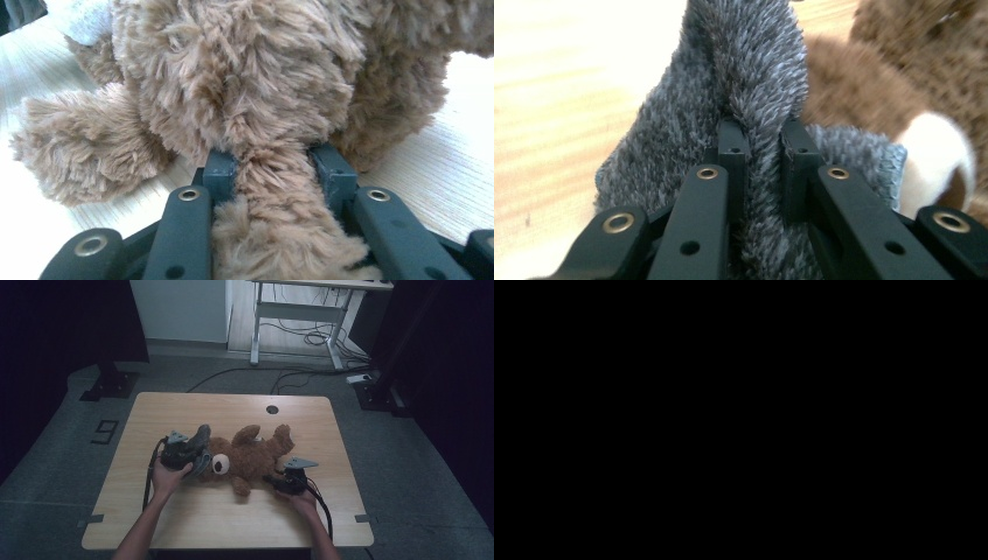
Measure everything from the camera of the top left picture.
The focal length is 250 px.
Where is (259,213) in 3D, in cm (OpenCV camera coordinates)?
(0.3, 2.0, 6.9)

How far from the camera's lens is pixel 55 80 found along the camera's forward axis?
0.257m

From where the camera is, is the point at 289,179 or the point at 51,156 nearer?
the point at 289,179

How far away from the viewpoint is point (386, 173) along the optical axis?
0.365ft

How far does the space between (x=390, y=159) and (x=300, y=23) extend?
0.276ft

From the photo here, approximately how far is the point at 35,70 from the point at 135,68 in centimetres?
28.7

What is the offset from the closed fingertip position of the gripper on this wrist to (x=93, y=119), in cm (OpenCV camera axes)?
(-7.7, -1.6, 0.0)

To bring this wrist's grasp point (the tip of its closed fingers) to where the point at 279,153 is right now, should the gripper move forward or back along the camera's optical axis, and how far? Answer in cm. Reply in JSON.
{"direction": "back", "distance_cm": 3.5}

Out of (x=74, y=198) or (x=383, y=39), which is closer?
(x=383, y=39)

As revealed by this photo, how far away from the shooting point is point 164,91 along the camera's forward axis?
8.2 centimetres

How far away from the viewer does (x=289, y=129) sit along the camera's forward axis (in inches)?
2.99

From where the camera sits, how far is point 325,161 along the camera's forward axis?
0.253 feet

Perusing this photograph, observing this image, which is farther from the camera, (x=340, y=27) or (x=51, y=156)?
(x=51, y=156)

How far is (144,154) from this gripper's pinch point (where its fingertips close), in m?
0.061

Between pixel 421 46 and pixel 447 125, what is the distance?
3.21 inches

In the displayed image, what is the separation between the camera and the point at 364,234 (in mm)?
64

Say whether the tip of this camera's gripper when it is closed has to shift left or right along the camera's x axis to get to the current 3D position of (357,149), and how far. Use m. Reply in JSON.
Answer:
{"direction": "right", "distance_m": 0.032}

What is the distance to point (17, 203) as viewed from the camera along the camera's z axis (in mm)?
161

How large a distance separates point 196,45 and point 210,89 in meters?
0.013

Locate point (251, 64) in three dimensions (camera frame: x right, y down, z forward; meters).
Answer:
(0.002, -0.020, 0.069)

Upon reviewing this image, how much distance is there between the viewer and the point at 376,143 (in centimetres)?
9.1

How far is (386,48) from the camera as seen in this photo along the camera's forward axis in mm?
75

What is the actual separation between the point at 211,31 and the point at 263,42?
15 mm

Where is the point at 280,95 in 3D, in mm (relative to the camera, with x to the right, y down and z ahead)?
(10, -12, 72)

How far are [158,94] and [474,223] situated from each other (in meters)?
0.131
